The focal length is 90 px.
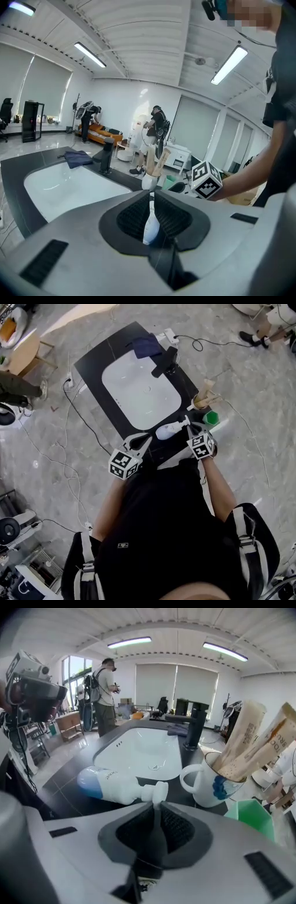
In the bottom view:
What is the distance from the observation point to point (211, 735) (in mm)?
2823

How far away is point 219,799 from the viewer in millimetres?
107

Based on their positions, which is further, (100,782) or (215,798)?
(100,782)

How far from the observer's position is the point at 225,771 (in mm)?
106

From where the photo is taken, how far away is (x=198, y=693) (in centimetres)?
275.9

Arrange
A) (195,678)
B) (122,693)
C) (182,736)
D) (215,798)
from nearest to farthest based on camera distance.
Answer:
(215,798)
(182,736)
(195,678)
(122,693)

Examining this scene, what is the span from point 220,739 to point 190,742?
127.31 inches

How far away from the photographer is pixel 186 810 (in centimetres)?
7.4

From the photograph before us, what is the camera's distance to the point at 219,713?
2766 mm

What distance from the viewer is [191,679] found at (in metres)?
2.561

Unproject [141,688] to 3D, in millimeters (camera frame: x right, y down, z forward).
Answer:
(-347, -2829, 3216)

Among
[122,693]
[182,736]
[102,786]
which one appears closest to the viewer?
[102,786]

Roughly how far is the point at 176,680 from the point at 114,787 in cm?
412.6

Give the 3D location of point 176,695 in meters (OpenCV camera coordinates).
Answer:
(1.082, -2.428, 3.041)

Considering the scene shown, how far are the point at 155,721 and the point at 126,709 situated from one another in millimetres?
2959

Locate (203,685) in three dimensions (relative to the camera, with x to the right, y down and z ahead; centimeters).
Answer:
(208.3, -279.0, 253.1)

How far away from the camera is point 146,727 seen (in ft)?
1.929

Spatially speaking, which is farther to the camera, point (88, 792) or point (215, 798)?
point (88, 792)

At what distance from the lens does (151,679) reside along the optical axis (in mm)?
2948

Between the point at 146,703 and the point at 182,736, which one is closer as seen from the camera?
the point at 182,736

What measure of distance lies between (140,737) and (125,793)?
0.466m

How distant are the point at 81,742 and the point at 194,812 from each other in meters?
2.774

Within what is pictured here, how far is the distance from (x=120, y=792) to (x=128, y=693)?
435.4cm
